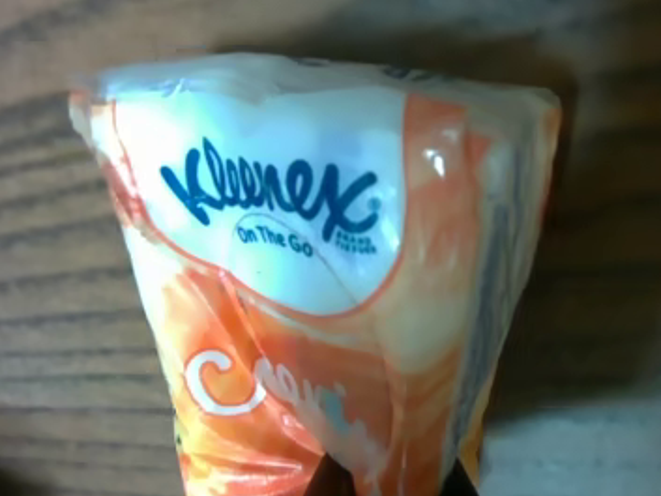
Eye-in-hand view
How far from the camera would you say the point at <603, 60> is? Its depth is about 7.3 cm.
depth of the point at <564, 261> It's about 8.4 cm away.
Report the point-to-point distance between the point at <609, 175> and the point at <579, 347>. That's roughly 2.7 cm.
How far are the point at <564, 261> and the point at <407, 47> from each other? 3.7 cm
